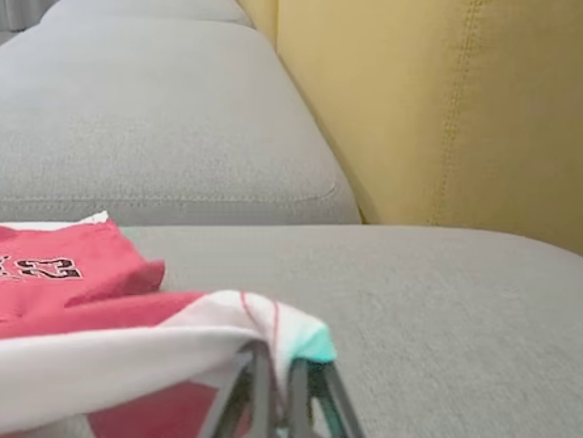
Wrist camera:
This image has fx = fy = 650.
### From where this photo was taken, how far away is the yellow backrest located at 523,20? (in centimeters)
57.4 centimeters

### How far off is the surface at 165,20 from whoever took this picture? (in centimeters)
150.0 centimeters

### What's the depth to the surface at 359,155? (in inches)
32.0 inches

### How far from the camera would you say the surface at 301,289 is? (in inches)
15.1 inches

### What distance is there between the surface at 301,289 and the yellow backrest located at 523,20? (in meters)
0.338 meters

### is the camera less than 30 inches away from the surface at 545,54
Yes

